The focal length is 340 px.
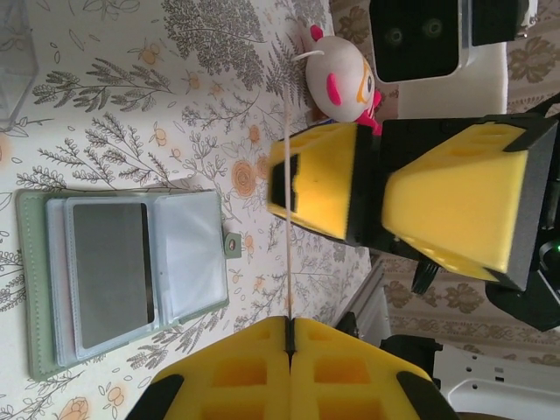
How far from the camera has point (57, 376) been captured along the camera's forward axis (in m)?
0.196

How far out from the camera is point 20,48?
0.627 feet

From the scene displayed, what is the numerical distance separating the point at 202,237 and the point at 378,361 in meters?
0.249

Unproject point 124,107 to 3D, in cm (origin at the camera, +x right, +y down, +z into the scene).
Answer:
(-11.4, -7.5, 24.4)

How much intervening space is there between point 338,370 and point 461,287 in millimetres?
694

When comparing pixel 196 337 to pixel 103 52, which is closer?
pixel 103 52

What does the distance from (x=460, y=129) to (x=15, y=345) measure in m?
0.247

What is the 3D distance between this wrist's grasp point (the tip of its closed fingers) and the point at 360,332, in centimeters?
55.6

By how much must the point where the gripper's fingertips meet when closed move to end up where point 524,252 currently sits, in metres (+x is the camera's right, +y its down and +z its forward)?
(0.075, -0.021, 0.014)

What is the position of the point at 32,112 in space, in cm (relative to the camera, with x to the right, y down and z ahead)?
(-14.4, -5.7, 19.4)

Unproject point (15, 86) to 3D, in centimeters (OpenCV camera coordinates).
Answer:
(-14.9, -6.9, 18.8)

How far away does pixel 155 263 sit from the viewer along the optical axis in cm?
25.0

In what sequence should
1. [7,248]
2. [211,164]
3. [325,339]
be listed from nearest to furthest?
[325,339], [7,248], [211,164]

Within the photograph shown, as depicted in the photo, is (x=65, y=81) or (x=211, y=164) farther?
(x=211, y=164)

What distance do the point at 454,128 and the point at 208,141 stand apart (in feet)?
0.730

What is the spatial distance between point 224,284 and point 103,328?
122mm

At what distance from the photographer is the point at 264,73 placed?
1.324 feet

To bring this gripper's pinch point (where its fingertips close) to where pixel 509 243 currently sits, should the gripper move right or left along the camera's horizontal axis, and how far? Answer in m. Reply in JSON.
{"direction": "right", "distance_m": 0.061}

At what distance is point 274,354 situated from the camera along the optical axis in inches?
2.78

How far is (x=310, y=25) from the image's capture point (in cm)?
52.1

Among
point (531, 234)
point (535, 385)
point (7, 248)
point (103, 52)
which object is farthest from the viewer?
point (535, 385)

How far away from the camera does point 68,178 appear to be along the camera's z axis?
20.9 cm

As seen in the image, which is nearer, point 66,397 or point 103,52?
point 66,397

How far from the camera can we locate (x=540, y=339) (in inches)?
24.01

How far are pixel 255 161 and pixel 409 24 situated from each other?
0.246 m

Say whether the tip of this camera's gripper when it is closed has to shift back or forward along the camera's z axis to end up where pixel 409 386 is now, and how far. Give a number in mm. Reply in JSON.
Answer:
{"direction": "back", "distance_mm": 35}

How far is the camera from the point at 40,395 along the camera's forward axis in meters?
0.188
